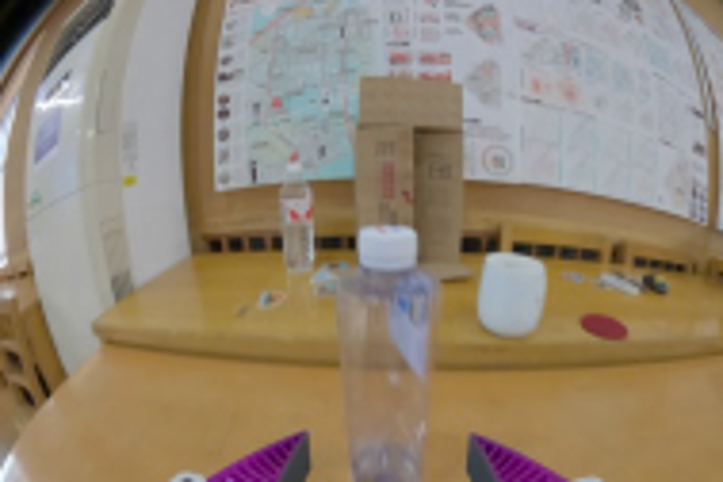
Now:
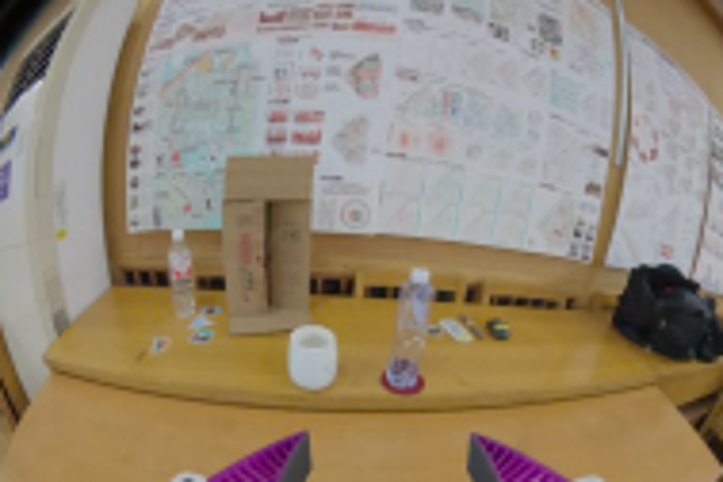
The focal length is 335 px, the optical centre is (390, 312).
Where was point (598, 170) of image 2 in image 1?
[699, 131]
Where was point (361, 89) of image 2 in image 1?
[485, 35]
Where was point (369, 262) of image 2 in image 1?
[511, 216]
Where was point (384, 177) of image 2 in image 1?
[523, 122]
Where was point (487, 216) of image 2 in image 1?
[622, 169]
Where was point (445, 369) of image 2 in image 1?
[634, 316]
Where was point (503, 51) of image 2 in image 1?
[600, 13]
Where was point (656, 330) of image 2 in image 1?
out of view
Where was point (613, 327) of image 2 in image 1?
out of view
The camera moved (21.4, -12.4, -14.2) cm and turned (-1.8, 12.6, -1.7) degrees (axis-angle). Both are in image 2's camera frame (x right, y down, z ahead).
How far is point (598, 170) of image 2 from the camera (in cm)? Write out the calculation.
Match in image 1: (699, 131)
Lens distortion: too large to triangulate
Depth: about 95.6 cm
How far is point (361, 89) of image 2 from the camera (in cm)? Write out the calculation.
Match in image 1: (485, 35)
Lens distortion: too large to triangulate
Depth: about 78.0 cm
